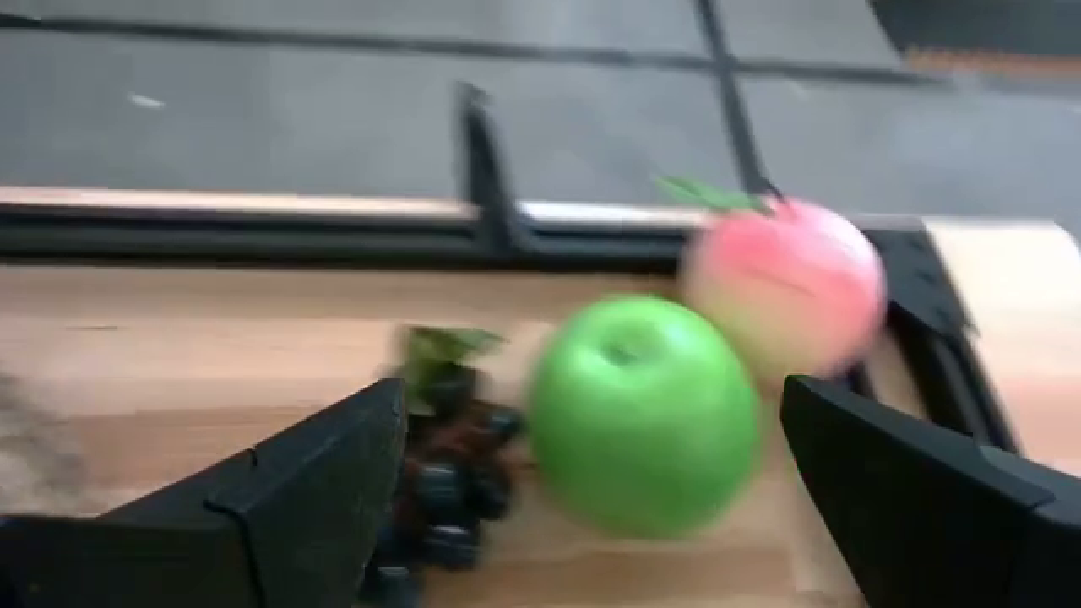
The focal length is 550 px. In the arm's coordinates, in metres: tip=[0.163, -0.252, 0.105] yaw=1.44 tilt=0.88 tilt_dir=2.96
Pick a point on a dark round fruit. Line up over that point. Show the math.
Dark round fruit: at (490, 488)
Spot straight below the gripper: (568, 478)
Error right in the image: about -0.025 m
Error up in the image: about -0.001 m
Image right, in the arm's axes = (cos(yaw), sin(yaw)) = (cos(1.44), sin(1.44)) = (0.130, 0.991)
Image up, in the arm's axes = (-sin(yaw), cos(yaw)) = (-0.991, 0.130)
Move = error right * image right + error up * image up = -0.025 * (0.130, 0.991) + (-0.001) * (-0.991, 0.130) = (-0.002, -0.025) m
Target = tip + move = (0.163, -0.252) + (-0.002, -0.025) = (0.161, -0.277) m
Distance to move = sqrt((-0.002)^2 + (-0.025)^2) = 0.025 m
Already lined up (within 0.02 m)? 0.025 >= 0.02, so no
